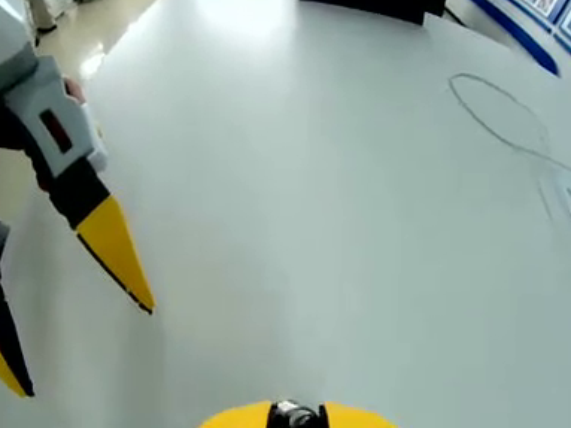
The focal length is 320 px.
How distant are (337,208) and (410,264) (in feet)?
0.210

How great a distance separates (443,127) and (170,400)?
33.4cm

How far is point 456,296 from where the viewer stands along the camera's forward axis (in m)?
0.191

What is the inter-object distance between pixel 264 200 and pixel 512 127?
351mm

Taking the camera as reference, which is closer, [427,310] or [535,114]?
[427,310]

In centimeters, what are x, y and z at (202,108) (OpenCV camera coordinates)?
(-7.3, -9.5, 26.1)

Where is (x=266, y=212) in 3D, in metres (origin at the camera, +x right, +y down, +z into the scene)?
(-0.013, -0.001, 0.209)

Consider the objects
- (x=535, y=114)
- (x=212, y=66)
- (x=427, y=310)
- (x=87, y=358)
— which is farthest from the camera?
(x=535, y=114)

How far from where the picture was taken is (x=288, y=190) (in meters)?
0.221

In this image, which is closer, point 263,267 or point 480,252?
point 263,267

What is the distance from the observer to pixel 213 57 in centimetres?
31.2

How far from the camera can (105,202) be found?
109 mm

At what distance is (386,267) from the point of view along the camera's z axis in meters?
0.197

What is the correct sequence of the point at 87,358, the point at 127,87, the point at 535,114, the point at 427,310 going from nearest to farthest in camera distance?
the point at 87,358 < the point at 427,310 < the point at 127,87 < the point at 535,114

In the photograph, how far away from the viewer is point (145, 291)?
11.9 cm

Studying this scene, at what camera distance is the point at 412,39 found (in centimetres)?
41.7

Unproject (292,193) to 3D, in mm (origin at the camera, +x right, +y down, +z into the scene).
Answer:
(5, -15, 220)

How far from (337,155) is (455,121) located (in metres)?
0.168

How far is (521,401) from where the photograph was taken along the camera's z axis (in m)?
0.150

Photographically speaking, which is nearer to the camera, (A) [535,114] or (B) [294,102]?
(B) [294,102]

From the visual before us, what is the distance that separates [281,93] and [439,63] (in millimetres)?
269

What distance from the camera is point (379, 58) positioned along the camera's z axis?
13.86 inches

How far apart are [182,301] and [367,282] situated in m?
0.114
